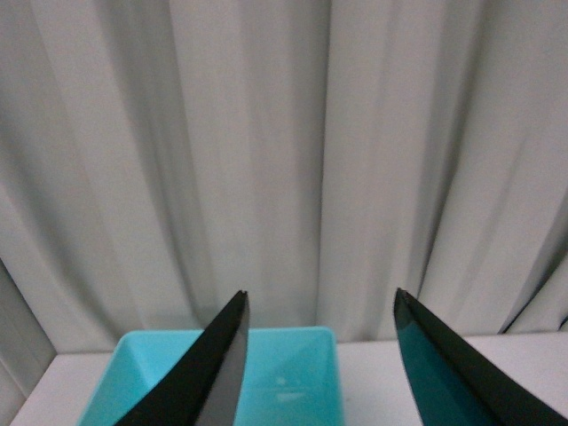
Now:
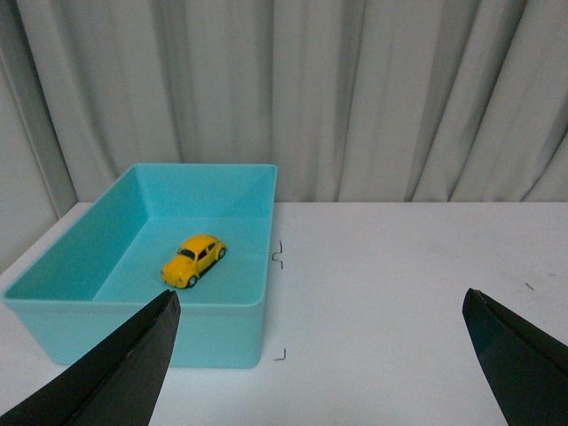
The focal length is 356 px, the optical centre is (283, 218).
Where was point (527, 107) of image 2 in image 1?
out of view
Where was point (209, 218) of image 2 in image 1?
hidden
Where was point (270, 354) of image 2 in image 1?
out of view
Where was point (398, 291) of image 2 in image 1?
out of view
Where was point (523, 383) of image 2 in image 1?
on the gripper
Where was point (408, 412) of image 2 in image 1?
out of view
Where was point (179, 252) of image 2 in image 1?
out of view
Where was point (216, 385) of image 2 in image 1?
out of view
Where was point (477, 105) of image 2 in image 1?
out of view
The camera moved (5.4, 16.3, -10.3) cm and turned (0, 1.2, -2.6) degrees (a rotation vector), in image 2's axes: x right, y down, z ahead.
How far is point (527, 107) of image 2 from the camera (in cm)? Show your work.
Match in image 1: out of view, so can't triangulate
Estimated depth: about 56.0 cm
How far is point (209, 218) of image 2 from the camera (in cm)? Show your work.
Match in image 1: hidden, so can't triangulate
Estimated depth: about 62.5 cm
